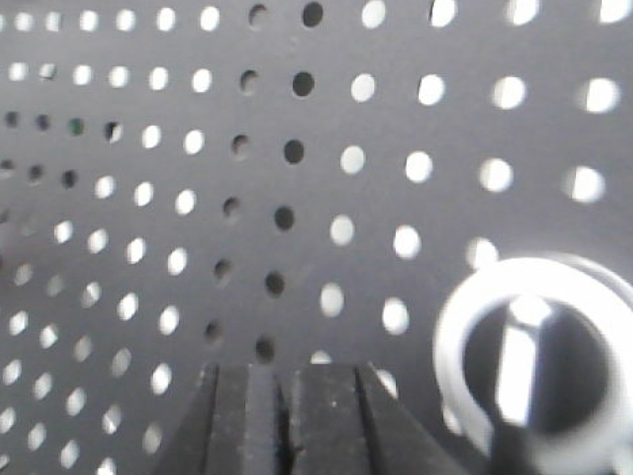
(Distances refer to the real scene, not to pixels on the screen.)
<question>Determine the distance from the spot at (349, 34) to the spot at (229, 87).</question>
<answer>0.036 m</answer>
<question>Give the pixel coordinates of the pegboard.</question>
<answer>(124, 136)</answer>
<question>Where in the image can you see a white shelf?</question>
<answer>white shelf not visible</answer>
